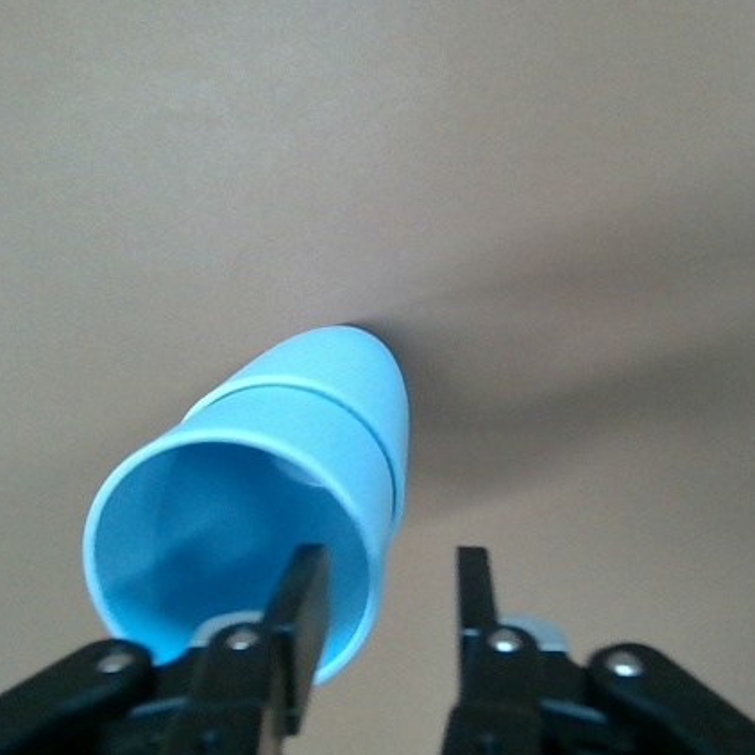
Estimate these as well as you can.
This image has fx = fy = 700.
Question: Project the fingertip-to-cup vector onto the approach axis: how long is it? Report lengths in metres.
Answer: 0.033 m or so.

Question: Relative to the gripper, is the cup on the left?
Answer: yes

